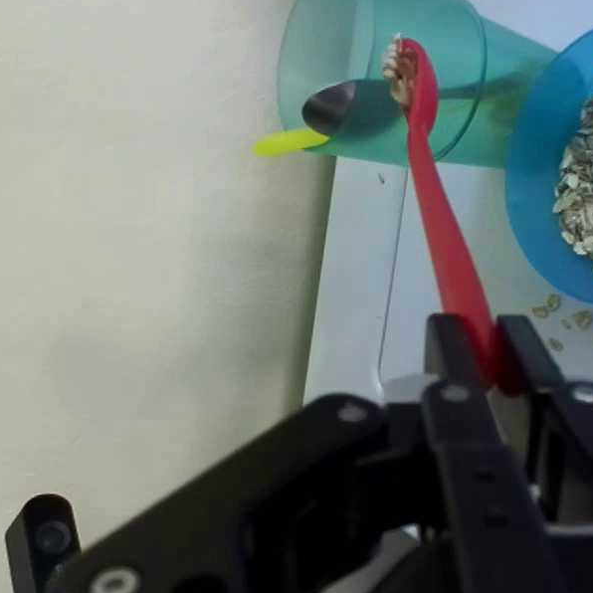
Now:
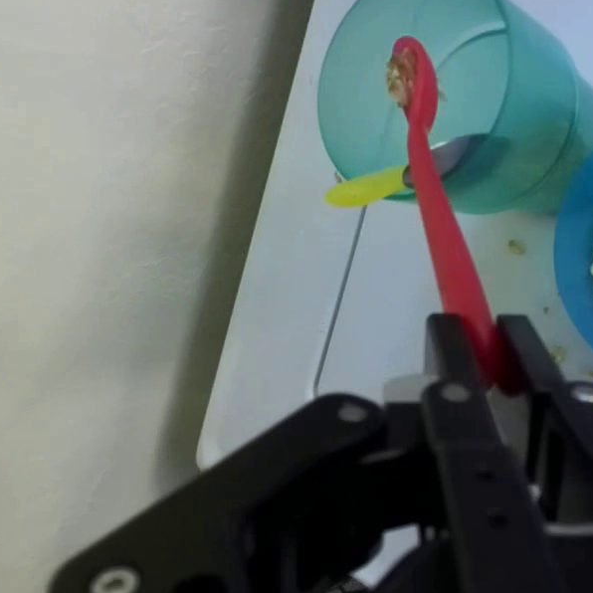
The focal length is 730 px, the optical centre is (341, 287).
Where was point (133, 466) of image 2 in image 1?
hidden
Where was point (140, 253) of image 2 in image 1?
[240, 269]
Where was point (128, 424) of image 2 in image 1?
[248, 421]
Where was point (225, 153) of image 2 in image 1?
[308, 177]
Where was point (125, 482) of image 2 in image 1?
hidden
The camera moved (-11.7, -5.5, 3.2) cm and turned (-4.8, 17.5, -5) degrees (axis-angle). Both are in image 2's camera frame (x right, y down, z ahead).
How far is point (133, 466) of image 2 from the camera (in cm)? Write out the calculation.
Same point in image 1: hidden, so can't triangulate
Estimated depth ≈ 58.6 cm
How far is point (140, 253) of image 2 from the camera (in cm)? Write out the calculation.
Same point in image 1: (240, 269)
Lens distortion: small
Corrected for the turn = (240, 269) rotated by (4.8, -17.5, 5) degrees = (-2, 182)
Parallax in x = -2 - 140 = -142 px
Pixels from centre = -2 - 341 = -343 px
Depth = (focal length · move right - pixels from centre · move ahead) / parallax = (730 · (-11.7) - (-343) · 3.2) / (-142) = (-8541 - (-1097.6)) / (-142) = -7443.4 / (-142) = 52.4 cm
